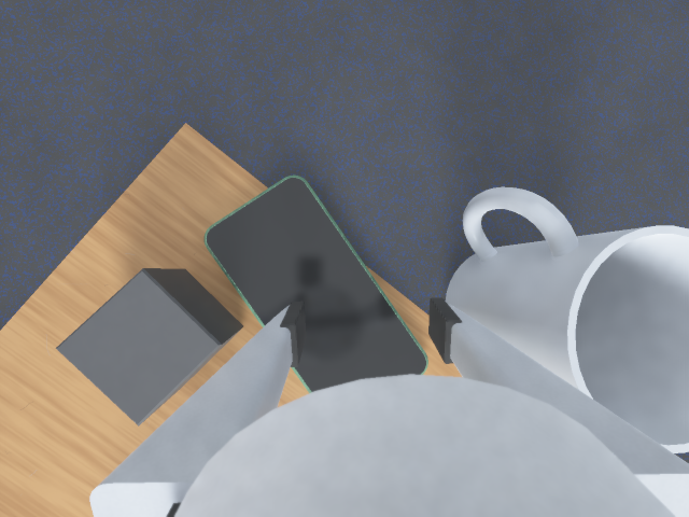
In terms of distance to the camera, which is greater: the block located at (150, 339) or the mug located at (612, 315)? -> the mug
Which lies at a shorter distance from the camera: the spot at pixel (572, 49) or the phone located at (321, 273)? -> the phone located at (321, 273)
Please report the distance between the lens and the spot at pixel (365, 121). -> about 206 mm
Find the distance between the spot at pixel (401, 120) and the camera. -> about 208 mm
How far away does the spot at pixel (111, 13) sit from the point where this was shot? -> about 191 mm
